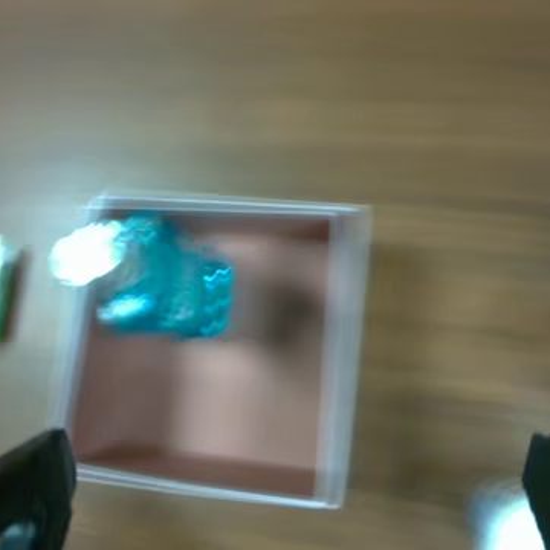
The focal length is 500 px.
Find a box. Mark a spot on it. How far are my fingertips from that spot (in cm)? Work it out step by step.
Where the fingertips would meet: at (310, 455), depth: about 9.5 cm
Box: at (213, 417), depth: about 41.0 cm
Ahead = object depth - fingertip depth = 41.0 - 9.5 = 31.5 cm
Right of the fingertips: about -8.1 cm
Down from the fingertips: about 8.5 cm
Distance = sqrt(ahead^2 + right^2 + down^2) = sqrt(31.5^2 + (-8.1)^2 + 8.5^2) = 33.6 cm
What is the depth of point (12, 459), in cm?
7.6
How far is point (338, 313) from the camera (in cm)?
41.5
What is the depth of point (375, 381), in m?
0.399
